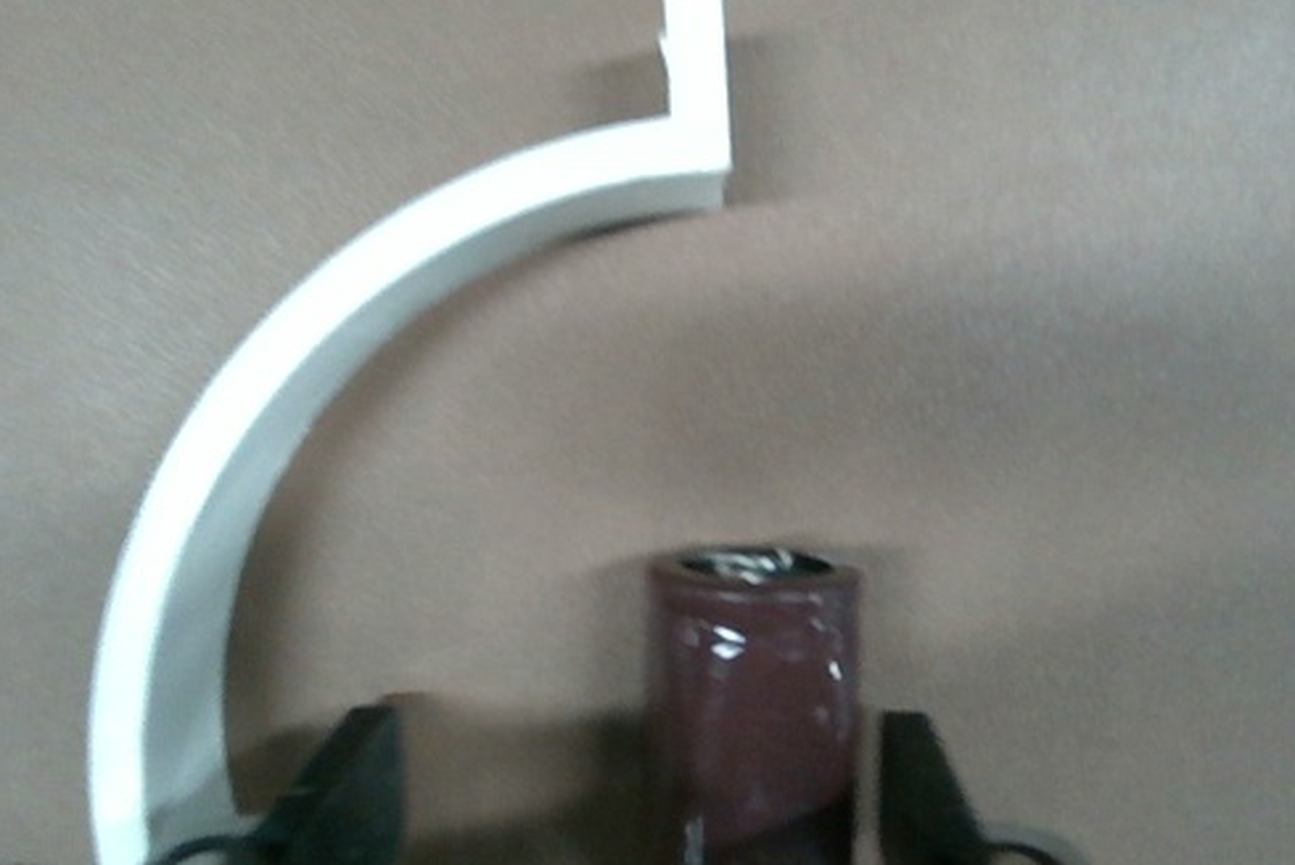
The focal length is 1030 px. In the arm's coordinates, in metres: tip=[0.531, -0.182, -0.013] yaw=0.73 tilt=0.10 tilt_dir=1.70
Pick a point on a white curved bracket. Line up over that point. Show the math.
White curved bracket: at (244, 466)
Spot straight below the gripper: (636, 785)
Error right in the picture ≈ -0.050 m
Error up in the picture ≈ 0.055 m
Picture right, in the arm's axes = (cos(yaw), sin(yaw)) = (cos(0.73), sin(0.73)) = (0.745, 0.667)
Picture up, in the arm's axes = (-sin(yaw), cos(yaw)) = (-0.667, 0.745)
Move = error right · picture right + error up · picture up = -0.050 · (0.745, 0.667) + 0.055 · (-0.667, 0.745) = (-0.074, 0.008) m
Target = tip + move = (0.531, -0.182) + (-0.074, 0.008) = (0.457, -0.174) m
Distance to move = √((-0.074)² + 0.008²) = 0.074 m
Lined up to begin with (within 0.02 m)? 0.074 ≥ 0.02, so no
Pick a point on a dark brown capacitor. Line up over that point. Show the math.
Dark brown capacitor: at (754, 771)
Spot straight below the gripper: (636, 785)
Error right in the picture ≈ 0.015 m
Error up in the picture ≈ 0.015 m
Picture right, in the arm's axes = (cos(yaw), sin(yaw)) = (cos(0.73), sin(0.73)) = (0.745, 0.667)
Picture up, in the arm's axes = (-sin(yaw), cos(yaw)) = (-0.667, 0.745)
Move = error right · picture right + error up · picture up = 0.015 · (0.745, 0.667) + 0.015 · (-0.667, 0.745) = (0.001, 0.021) m
Target = tip + move = (0.531, -0.182) + (0.001, 0.021) = (0.532, -0.161) m
Distance to move = √(0.001² + 0.021²) = 0.021 m
Lined up to begin with (within 0.02 m)? 0.021 ≥ 0.02, so no
